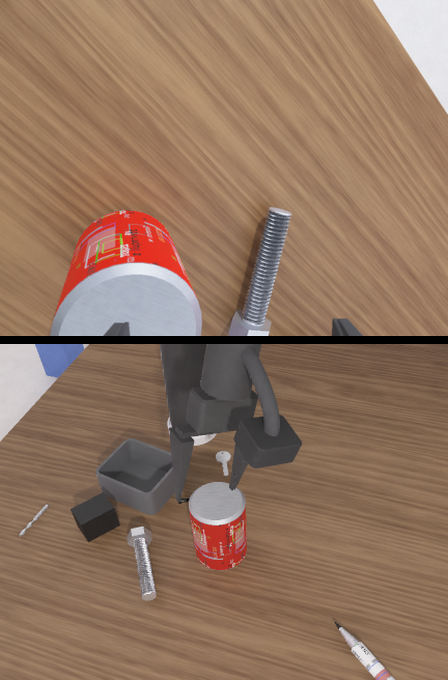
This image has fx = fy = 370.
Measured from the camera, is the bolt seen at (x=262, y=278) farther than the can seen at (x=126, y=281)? Yep.
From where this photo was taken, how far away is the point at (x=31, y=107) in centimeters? 25.3
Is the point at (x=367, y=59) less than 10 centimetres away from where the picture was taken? Nope.
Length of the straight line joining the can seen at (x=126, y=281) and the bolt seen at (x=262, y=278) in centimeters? 14.6
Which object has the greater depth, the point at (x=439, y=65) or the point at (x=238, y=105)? point at (x=439, y=65)
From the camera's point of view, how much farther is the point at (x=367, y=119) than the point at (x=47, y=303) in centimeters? 5.3
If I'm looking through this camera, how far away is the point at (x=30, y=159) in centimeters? 25.8
